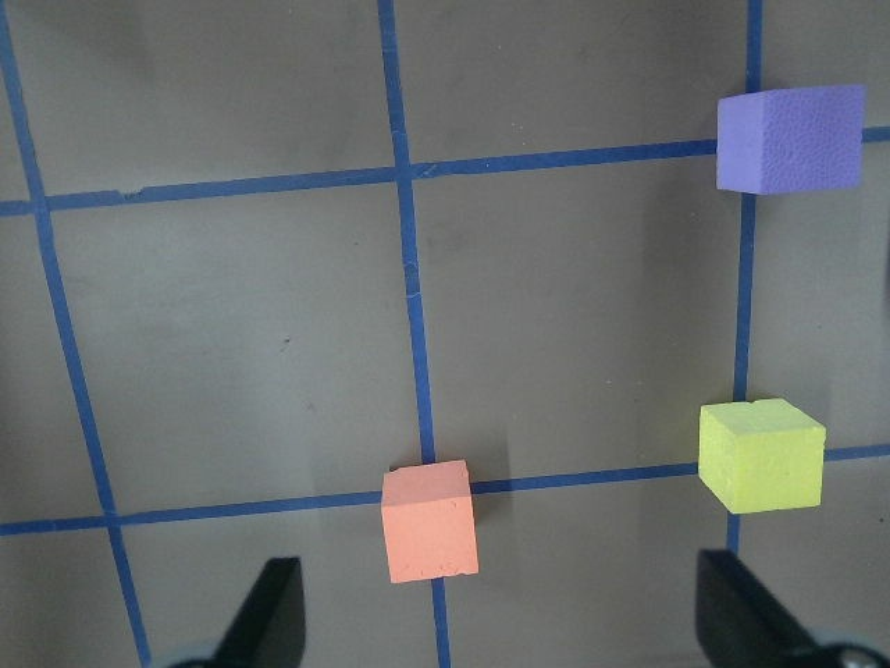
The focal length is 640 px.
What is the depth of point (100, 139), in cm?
42.4
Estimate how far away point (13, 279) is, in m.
0.445
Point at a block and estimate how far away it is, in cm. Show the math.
Location: (793, 139)
Edge pixels: (788, 90), (794, 191)
Apparent span = sqrt((794 - 788)^2 + (191 - 90)^2) = 101 px
Physical span: about 5.9 cm
Depth = focal length * physical span / apparent span = 640 * 5.9 / 101 = 37.4 cm
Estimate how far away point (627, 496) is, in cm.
50.6
